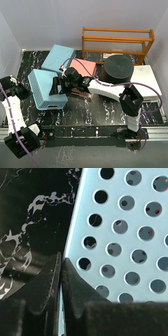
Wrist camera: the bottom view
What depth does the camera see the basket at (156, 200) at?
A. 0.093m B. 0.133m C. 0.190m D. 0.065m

B

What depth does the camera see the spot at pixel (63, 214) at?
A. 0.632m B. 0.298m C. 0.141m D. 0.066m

B

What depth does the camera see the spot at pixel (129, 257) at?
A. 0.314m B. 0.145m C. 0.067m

B

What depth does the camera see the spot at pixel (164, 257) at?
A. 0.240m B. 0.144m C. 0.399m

B

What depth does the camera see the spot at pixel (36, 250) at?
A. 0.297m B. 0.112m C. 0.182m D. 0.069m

A

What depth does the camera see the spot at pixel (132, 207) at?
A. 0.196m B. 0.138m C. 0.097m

B

